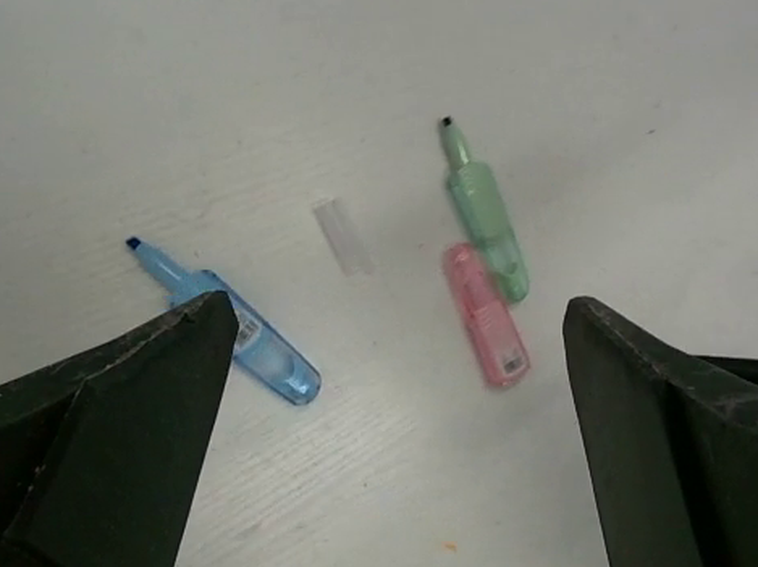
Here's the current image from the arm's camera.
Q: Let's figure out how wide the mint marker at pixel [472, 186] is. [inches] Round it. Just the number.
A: 1
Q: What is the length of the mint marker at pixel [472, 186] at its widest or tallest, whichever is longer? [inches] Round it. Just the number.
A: 5
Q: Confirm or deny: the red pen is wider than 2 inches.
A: Nope
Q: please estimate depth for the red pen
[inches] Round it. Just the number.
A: 14
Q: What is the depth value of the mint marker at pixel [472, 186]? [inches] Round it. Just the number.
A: 15
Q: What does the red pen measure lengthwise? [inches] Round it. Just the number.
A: 3
